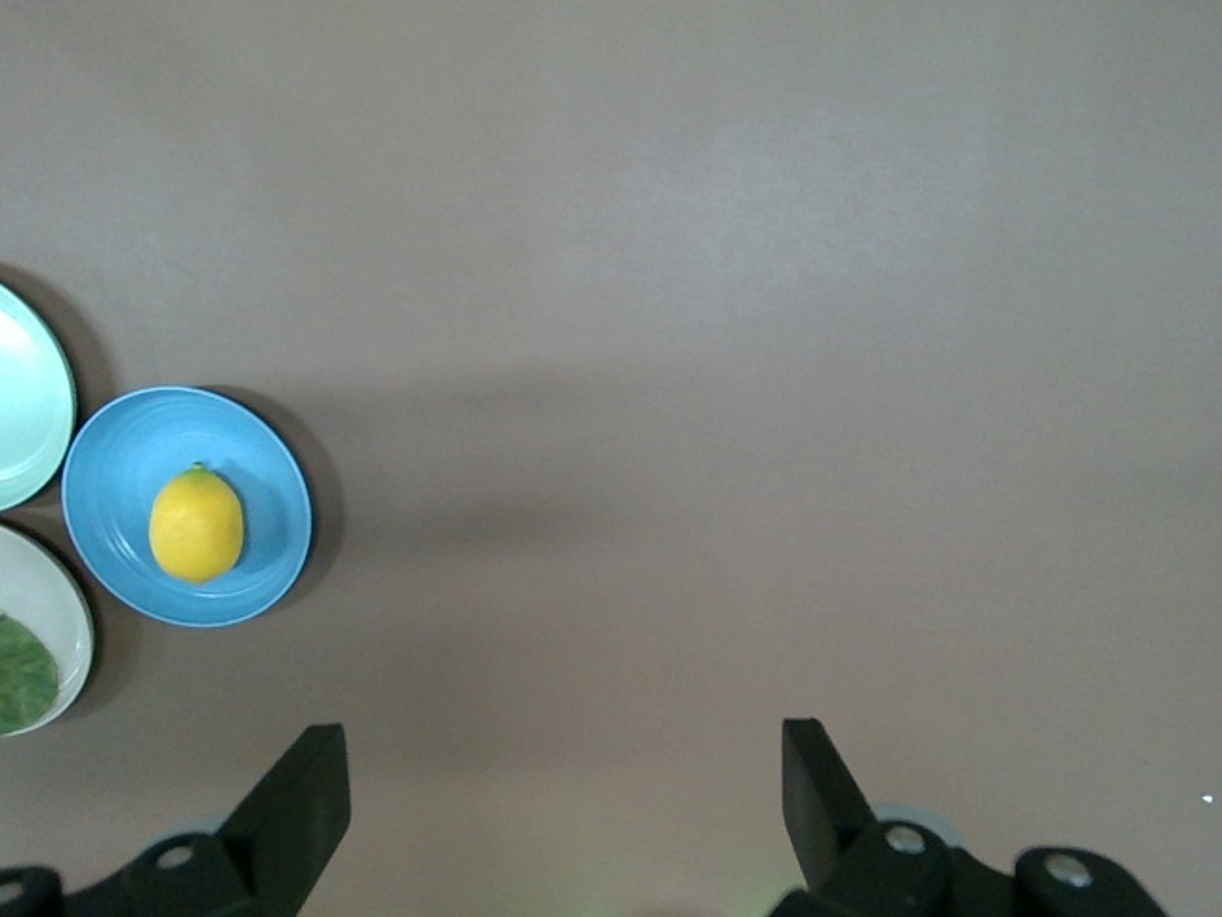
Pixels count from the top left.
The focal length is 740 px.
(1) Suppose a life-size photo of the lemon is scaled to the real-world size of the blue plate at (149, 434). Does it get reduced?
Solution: no
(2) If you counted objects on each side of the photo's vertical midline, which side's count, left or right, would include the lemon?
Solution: left
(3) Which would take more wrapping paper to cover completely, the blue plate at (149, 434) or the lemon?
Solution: the blue plate
